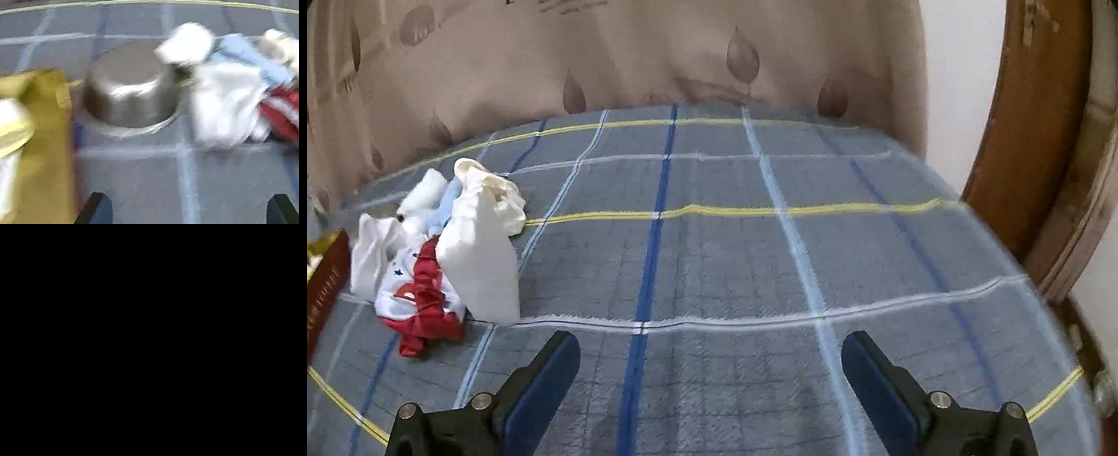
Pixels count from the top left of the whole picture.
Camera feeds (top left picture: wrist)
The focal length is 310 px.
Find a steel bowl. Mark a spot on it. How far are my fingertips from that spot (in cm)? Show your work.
Where the fingertips would meet: at (187, 194), depth: about 13.1 cm
Steel bowl: at (133, 94), depth: about 30.8 cm
Ahead = object depth - fingertip depth = 30.8 - 13.1 = 17.7 cm
Right of the fingertips: about -5.4 cm
Down from the fingertips: about -5.5 cm
Distance = sqrt(ahead^2 + right^2 + down^2) = sqrt(17.7^2 + (-5.4)^2 + (-5.5)^2) = 19.3 cm
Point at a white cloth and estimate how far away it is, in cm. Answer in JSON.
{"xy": [224, 104], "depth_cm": 28.6}
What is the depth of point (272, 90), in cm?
34.9
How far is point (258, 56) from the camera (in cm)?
37.1
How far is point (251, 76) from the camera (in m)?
0.290
